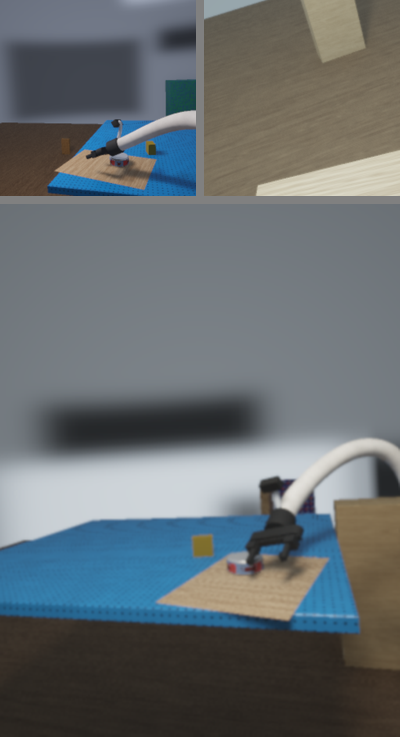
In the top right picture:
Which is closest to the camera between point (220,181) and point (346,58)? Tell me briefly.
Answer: Between point (220,181) and point (346,58), the one more in the foreground is point (220,181).
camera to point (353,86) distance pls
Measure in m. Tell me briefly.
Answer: Along the camera's viewing axis, point (353,86) is 2.36 metres out.
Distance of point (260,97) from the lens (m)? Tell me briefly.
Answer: The range from the camera to point (260,97) is 2.58 metres.
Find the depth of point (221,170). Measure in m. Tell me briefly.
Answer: Relative to the camera, point (221,170) sits at a depth of 2.03 metres.
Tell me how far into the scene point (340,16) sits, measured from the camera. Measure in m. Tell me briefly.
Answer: Point (340,16) sits 2.63 metres from the camera.
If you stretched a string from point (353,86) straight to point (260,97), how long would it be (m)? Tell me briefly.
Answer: Going straight from point (353,86) to point (260,97) covers 0.59 metres.
